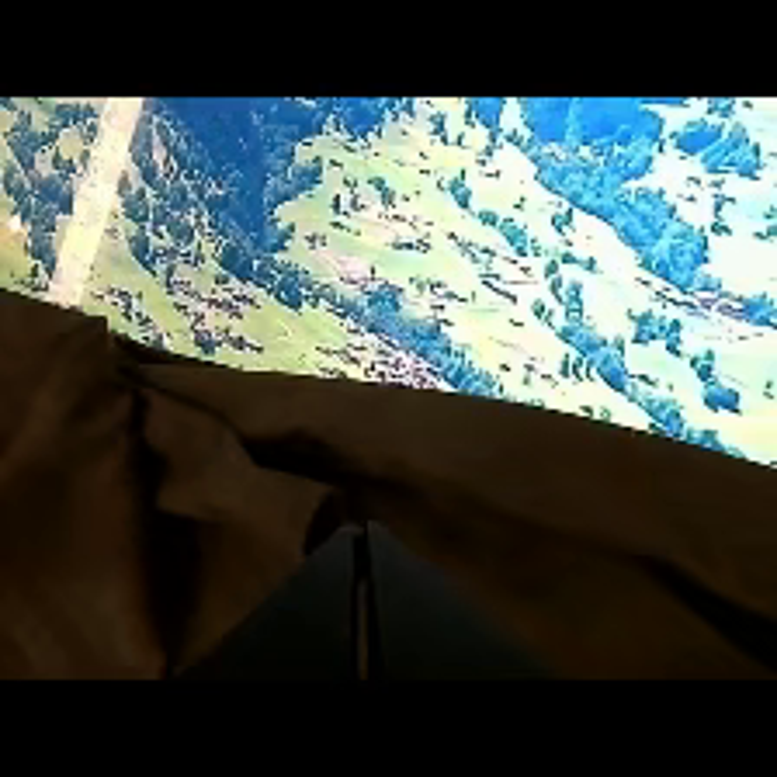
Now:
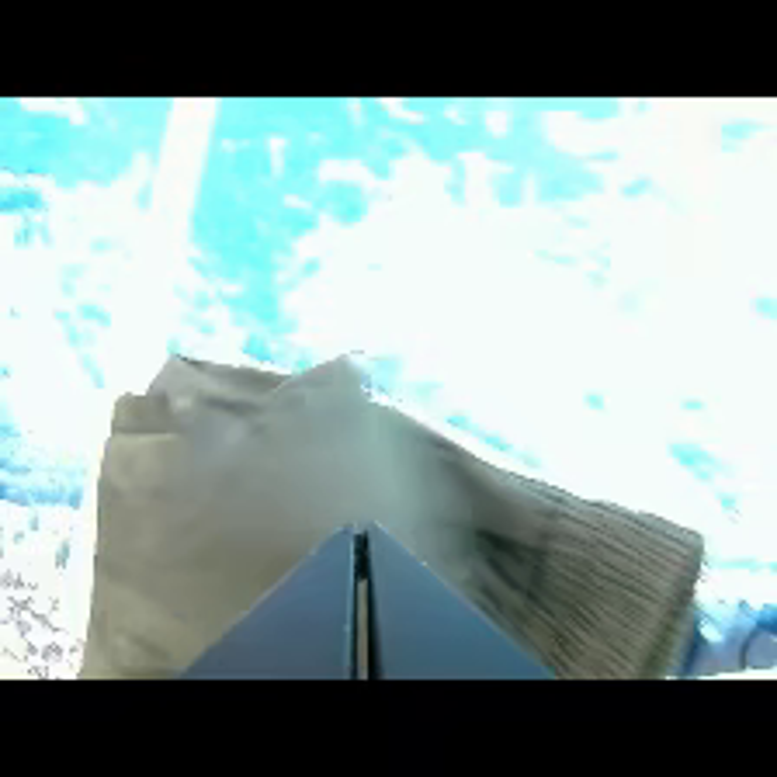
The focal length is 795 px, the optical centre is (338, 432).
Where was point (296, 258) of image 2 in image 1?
[299, 166]
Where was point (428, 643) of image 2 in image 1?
on the gripper
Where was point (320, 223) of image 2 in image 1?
[332, 129]
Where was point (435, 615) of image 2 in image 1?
on the gripper
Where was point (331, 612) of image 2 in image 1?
on the gripper
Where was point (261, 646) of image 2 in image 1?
on the gripper
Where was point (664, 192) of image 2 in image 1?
out of view
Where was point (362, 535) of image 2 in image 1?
on the gripper
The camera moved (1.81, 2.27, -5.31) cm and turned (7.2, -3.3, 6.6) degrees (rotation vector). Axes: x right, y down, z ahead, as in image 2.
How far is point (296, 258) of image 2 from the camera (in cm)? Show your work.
In image 1: (299, 166)
Lens distortion: small
With the camera's turn undone = (299, 166) rotated by (-7.2, 3.3, -6.6) degrees = (322, 277)
Parallax in x = 322 - 296 = 26 px
Pixels from centre = 322 - 338 = -16 px
Depth = (focal length * move right - pixels from centre * move ahead) / parallax = (795 * 1.81 - (-16) * (-5.31)) / 26 = (1438.95 - 84.96) / 26 = 1353.99 / 26 = 52.1 cm
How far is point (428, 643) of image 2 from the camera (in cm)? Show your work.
In image 1: it moves with the camera, so can't triangulate
Depth by eye: about 11.1 cm
